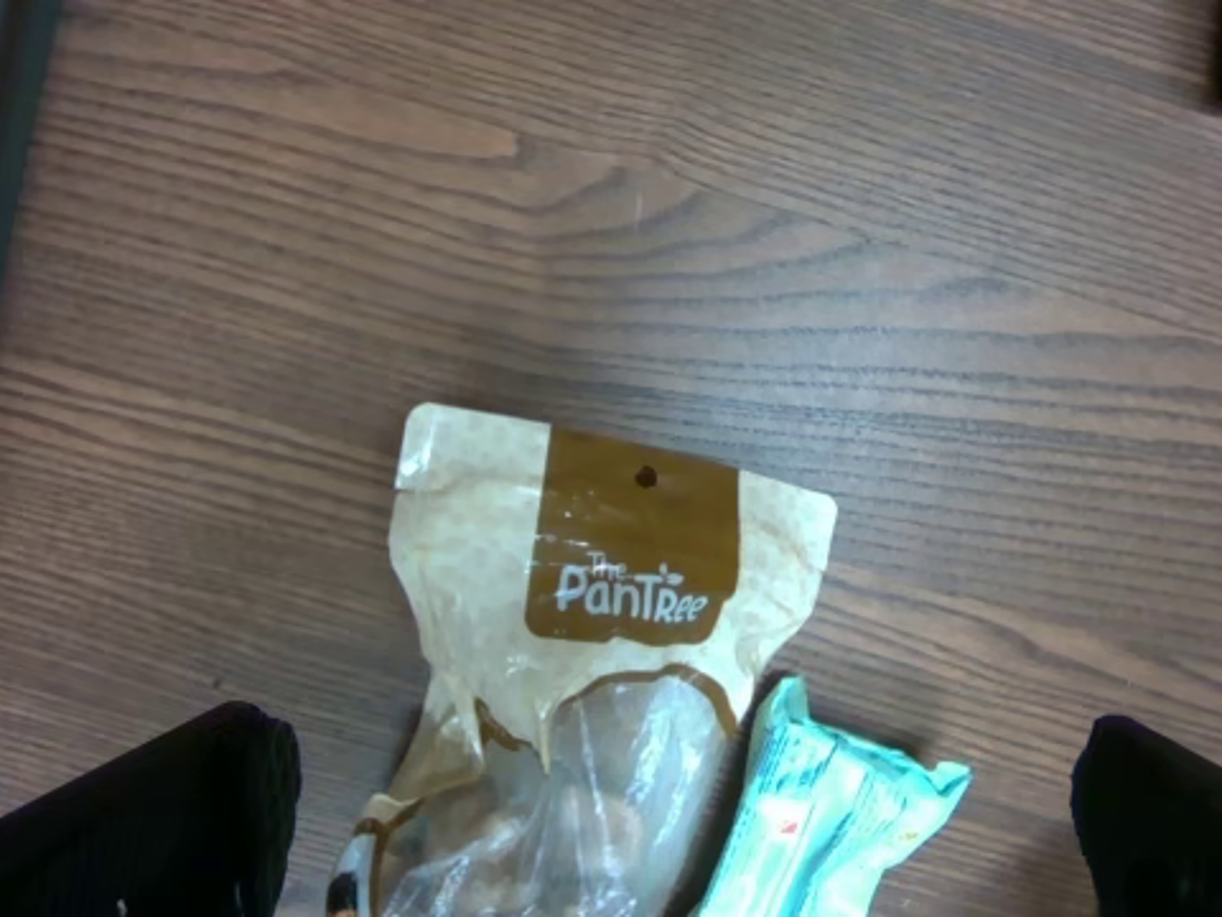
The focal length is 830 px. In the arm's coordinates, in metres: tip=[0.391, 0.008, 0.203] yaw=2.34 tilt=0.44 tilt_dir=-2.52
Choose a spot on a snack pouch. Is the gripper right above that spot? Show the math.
Snack pouch: pixel (609, 561)
Where the gripper would land: (636, 561)
Error right in the picture ≈ -0.008 m
Error up in the picture ≈ 0.000 m
Picture right, in the arm's axes = (cos(yaw), sin(yaw)) = (cos(2.34), sin(2.34)) = (-0.696, 0.718)
Picture up, in the arm's axes = (-sin(yaw), cos(yaw)) = (-0.718, -0.696)
Move = error right × picture right + error up × picture up = -0.008 × (-0.696, 0.718) + 0.000 × (-0.718, -0.696) = (0.006, -0.006) m
Target = tip + move = (0.391, 0.008) + (0.006, -0.006) = (0.397, 0.002) m
Length of the move = √(0.006² + (-0.006)²) = 0.008 m
Lined up (within 0.02 m)? 0.008 < 0.02, so yes
